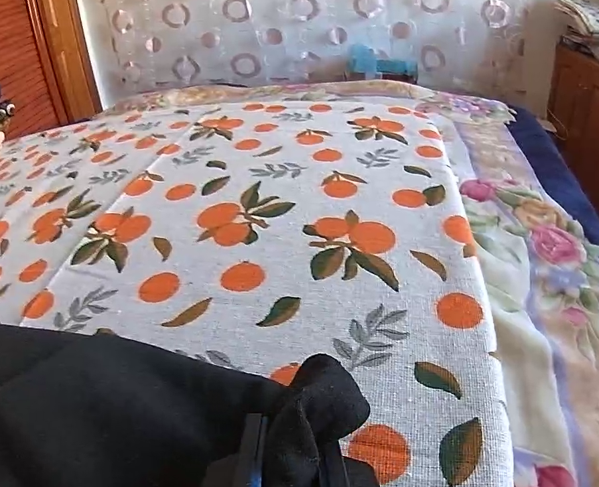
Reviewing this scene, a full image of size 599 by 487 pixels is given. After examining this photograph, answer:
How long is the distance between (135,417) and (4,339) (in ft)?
0.266

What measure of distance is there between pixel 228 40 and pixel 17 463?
2138mm

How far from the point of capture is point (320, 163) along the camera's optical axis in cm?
27.8

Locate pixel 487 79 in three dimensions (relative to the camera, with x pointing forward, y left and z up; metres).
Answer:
(1.750, -0.905, 0.838)

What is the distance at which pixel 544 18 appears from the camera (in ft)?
4.932

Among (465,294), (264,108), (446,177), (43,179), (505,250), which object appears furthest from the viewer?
(505,250)

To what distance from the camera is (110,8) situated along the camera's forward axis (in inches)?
70.44

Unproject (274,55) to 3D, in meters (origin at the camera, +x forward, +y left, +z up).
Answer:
(1.922, 0.118, 0.961)

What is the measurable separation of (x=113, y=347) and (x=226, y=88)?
1414 millimetres

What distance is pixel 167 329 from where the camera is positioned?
164 mm

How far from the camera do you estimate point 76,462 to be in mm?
99

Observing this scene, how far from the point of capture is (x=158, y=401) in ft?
0.389

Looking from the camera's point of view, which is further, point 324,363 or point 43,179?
point 43,179

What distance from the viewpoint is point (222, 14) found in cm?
180.8

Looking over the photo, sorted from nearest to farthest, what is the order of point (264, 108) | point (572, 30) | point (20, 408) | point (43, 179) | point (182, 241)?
1. point (20, 408)
2. point (182, 241)
3. point (43, 179)
4. point (264, 108)
5. point (572, 30)

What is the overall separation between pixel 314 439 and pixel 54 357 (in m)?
0.101

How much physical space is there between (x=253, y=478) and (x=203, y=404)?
4.8 centimetres

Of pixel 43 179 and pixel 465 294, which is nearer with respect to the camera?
pixel 465 294

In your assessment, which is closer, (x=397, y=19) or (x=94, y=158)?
(x=94, y=158)

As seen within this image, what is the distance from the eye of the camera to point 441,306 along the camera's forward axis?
167 mm

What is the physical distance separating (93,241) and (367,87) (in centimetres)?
121.2

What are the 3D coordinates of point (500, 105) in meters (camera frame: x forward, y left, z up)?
(1.205, -0.661, 0.488)

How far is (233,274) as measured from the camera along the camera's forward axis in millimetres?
190
